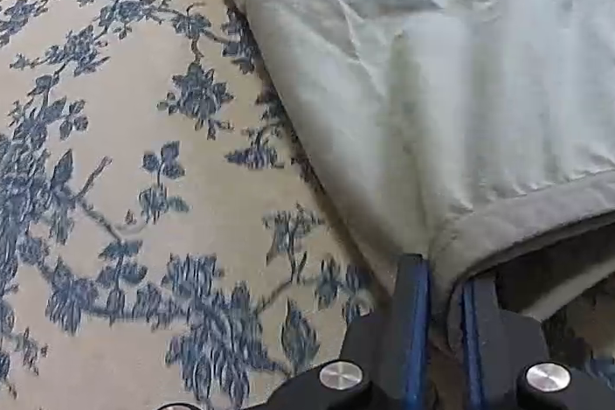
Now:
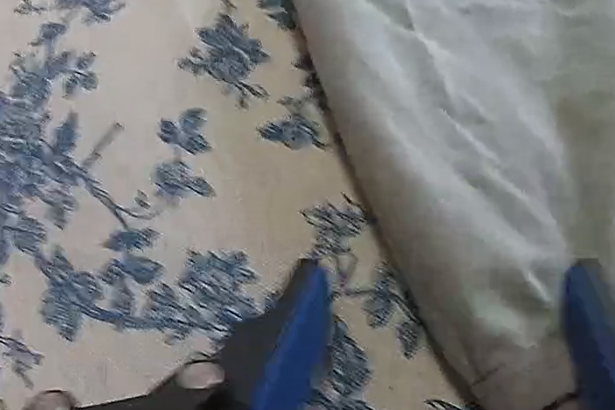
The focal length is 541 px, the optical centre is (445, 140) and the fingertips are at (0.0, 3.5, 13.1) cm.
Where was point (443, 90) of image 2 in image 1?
[384, 107]
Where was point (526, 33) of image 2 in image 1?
[457, 53]
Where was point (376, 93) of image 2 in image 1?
[327, 113]
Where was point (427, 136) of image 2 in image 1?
[371, 147]
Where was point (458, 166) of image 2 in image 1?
[399, 170]
